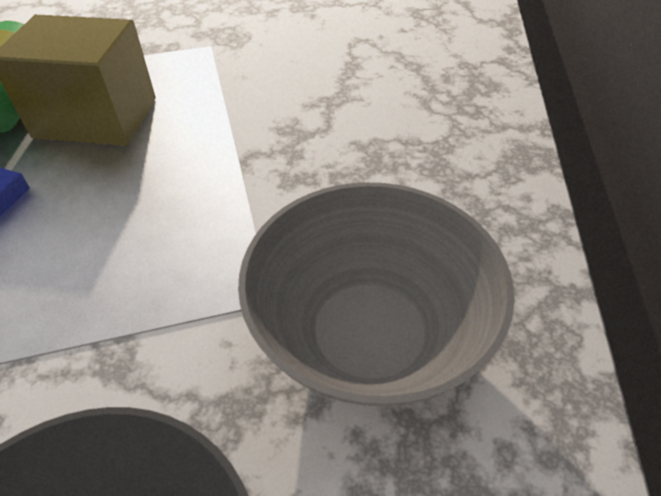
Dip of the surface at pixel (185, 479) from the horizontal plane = 55°
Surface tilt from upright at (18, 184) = 0°
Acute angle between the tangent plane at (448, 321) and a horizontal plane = 50°
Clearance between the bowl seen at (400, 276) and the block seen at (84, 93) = 16.7 cm
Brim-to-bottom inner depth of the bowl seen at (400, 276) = 4.6 cm
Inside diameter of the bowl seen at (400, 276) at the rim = 11.8 cm
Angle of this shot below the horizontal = 49°
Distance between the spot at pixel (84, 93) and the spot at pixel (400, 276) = 24.3 cm
